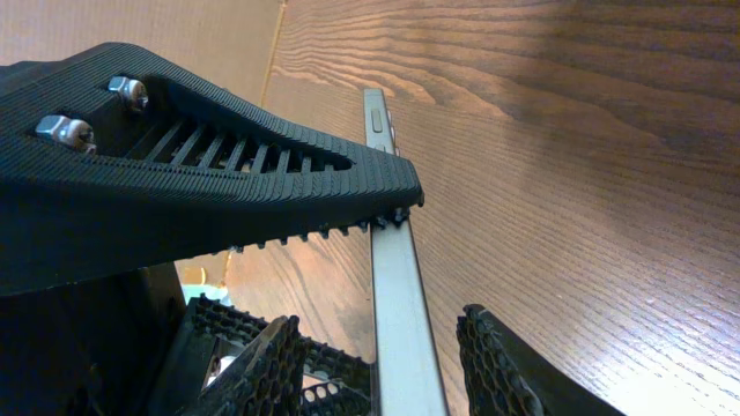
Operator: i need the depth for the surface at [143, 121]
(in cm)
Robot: 8.2 cm
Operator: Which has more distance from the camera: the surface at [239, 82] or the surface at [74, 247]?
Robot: the surface at [239, 82]
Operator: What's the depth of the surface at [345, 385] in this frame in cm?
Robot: 12.3 cm
